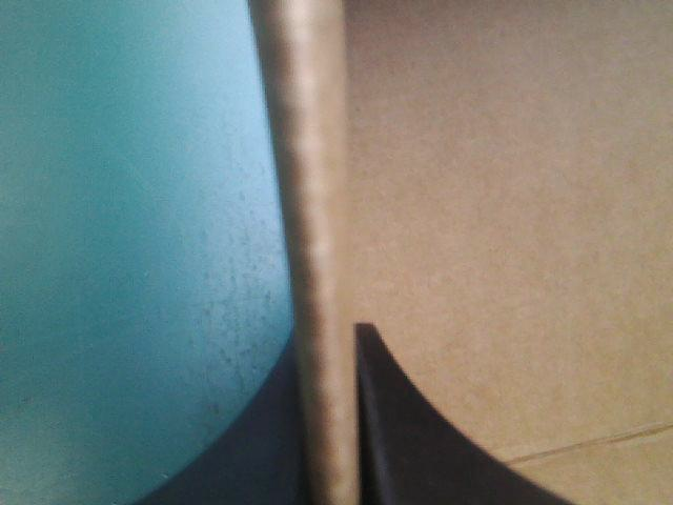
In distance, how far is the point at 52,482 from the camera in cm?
29.2

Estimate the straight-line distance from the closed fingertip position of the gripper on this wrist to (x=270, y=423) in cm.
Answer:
4.4

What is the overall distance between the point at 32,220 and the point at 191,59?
0.510 ft

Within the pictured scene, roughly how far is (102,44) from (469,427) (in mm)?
356

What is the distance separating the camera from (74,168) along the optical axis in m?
0.349

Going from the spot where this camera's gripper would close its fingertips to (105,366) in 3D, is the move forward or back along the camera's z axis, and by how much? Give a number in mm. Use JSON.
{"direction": "forward", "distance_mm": 194}

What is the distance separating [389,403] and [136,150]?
1.051 ft

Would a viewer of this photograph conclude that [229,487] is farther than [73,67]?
No

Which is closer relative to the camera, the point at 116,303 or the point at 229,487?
the point at 229,487

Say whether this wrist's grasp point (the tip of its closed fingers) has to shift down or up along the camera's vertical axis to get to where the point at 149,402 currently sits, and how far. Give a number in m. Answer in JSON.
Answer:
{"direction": "down", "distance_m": 0.073}

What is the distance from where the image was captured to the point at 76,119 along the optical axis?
14.15 inches

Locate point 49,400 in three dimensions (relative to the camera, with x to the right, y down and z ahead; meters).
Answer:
(-0.164, 0.101, 0.305)

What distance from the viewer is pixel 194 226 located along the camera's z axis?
1.137ft

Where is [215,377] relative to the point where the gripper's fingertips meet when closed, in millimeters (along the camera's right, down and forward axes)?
(-73, 61, 200)

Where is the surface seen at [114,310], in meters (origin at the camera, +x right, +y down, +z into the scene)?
(-0.135, 0.052, 0.324)

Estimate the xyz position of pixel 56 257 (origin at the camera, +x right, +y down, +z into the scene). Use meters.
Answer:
(-0.173, 0.019, 0.330)

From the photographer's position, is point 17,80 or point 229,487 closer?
point 229,487

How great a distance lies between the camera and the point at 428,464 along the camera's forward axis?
2.60 inches

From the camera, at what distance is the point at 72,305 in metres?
0.322

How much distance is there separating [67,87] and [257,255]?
17.8 centimetres

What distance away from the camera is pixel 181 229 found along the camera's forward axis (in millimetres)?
345

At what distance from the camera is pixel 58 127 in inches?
14.02

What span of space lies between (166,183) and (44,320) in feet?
0.366

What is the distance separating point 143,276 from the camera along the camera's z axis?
13.10 inches

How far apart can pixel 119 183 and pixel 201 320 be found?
0.355 ft
